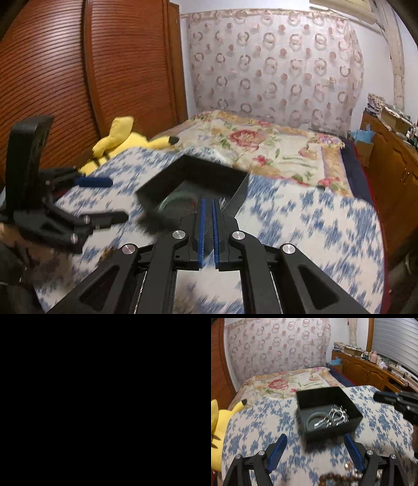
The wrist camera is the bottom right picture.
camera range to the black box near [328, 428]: 6 in
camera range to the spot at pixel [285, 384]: 39 in
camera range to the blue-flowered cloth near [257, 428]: 8 in
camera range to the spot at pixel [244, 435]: 7 in
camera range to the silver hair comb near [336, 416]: 9 in
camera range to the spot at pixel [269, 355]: 61 in
